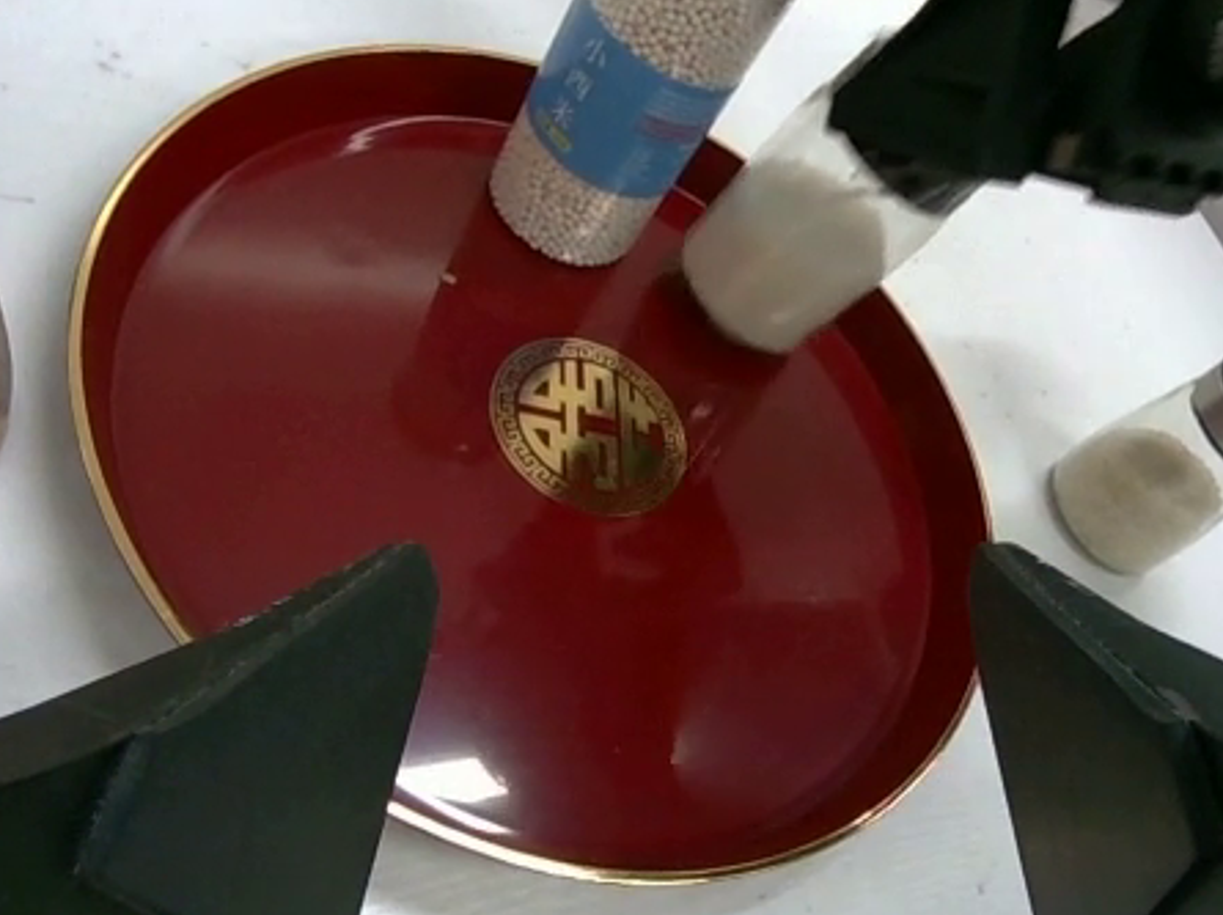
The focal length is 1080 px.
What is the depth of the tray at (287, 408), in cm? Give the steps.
Physical size: about 28.7 cm
Opposite edges: (151, 148), (924, 766)
Size in the image = sqrt((924 - 151)^2 + (766 - 148)^2) = 990 px
Distance = focal length * physical size / size in the image = 1080 * 28.7 / 990 = 31.3 cm
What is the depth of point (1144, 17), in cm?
25.4
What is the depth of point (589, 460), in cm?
34.7
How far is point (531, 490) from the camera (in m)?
0.330
